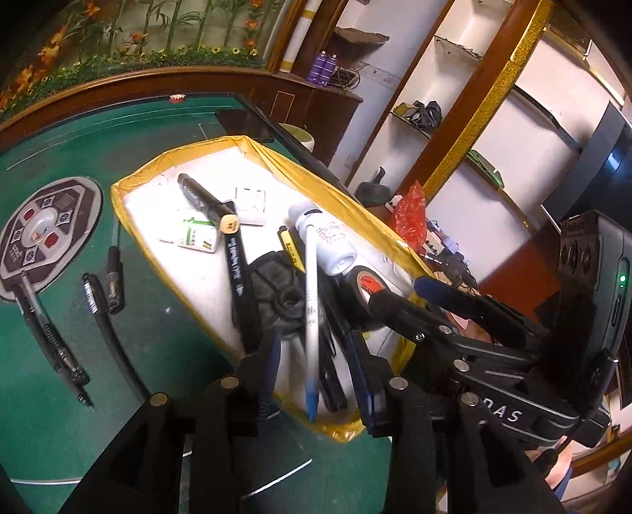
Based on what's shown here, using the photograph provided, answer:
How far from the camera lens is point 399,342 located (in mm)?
198

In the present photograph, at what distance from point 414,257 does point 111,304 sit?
28.1cm

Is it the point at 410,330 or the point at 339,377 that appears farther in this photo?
the point at 339,377

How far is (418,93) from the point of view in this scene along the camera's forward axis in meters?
0.89

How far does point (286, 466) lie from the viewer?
0.13m

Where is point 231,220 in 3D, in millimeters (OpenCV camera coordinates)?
(-56, -37, 160)

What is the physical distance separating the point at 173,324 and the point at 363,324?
15.4cm

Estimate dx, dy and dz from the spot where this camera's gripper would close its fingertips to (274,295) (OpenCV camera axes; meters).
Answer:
(-0.026, -0.019, 0.039)

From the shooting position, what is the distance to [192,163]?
236mm

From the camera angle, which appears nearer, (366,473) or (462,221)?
(366,473)

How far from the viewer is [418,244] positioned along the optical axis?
1019mm

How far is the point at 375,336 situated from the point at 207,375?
146mm

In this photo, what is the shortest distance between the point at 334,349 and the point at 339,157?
66.25 inches

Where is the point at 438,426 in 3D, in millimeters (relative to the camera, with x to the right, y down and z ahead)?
(43, 53, 63)

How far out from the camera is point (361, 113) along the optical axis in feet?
4.35

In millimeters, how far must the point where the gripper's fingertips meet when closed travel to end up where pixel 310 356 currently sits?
16

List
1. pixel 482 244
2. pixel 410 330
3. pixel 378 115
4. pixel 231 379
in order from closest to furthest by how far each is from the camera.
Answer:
pixel 231 379 < pixel 410 330 < pixel 482 244 < pixel 378 115

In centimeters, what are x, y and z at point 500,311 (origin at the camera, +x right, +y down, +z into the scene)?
(13.8, 2.9, 13.7)

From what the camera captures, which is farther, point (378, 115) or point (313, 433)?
point (378, 115)

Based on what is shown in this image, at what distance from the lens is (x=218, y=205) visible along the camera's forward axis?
0.564ft

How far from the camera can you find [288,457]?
0.14 m

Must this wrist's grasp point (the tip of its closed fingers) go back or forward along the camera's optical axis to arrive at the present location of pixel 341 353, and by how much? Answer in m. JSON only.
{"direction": "forward", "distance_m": 0.061}

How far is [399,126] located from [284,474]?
1.40 m

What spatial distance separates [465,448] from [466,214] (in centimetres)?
125.3

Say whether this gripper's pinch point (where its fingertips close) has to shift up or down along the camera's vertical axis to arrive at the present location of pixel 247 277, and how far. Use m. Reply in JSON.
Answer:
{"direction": "up", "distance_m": 0.032}

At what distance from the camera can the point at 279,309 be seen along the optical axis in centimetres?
16.1

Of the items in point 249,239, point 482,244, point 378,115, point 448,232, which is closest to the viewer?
point 249,239
